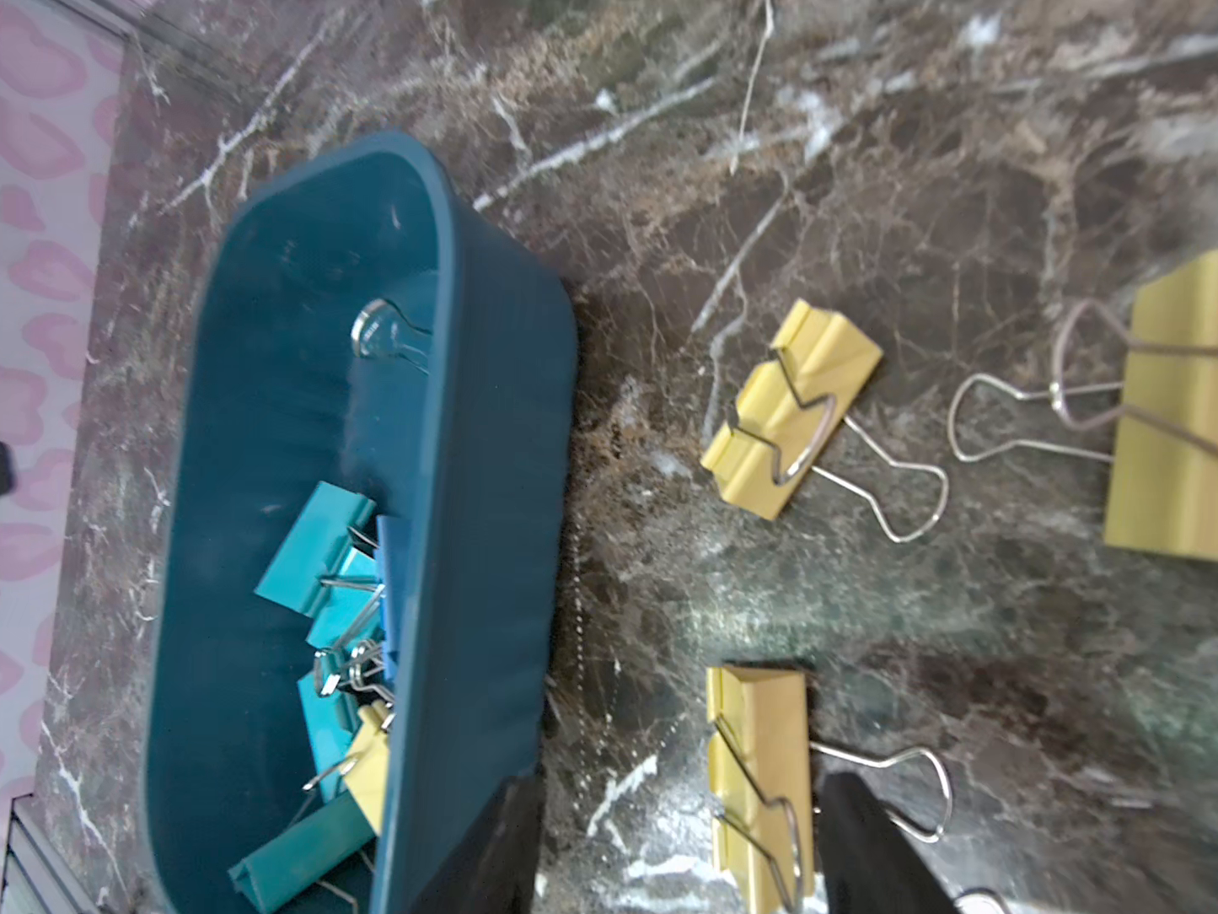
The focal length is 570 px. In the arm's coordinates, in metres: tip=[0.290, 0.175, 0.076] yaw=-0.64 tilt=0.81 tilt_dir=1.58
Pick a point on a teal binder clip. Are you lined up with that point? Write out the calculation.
Teal binder clip: at (314, 546)
Spot straight below the gripper: (792, 737)
Offset right in the picture ~ -0.203 m
Offset up in the picture ~ 0.047 m
Picture right, in the arm's axes = (cos(yaw), sin(yaw)) = (cos(-0.64), sin(-0.64)) = (0.802, -0.597)
Picture up, in the arm's axes = (-sin(yaw), cos(yaw)) = (0.597, 0.802)
Move = offset right * picture right + offset up * picture up = -0.203 * (0.802, -0.597) + 0.047 * (0.597, 0.802) = (-0.135, 0.159) m
New position = tip + move = (0.290, 0.175) + (-0.135, 0.159) = (0.155, 0.334) m
Distance to move = sqrt((-0.135)**2 + 0.159**2) = 0.209 m
Lined up (within 0.02 m)? 0.209 >= 0.02, so no
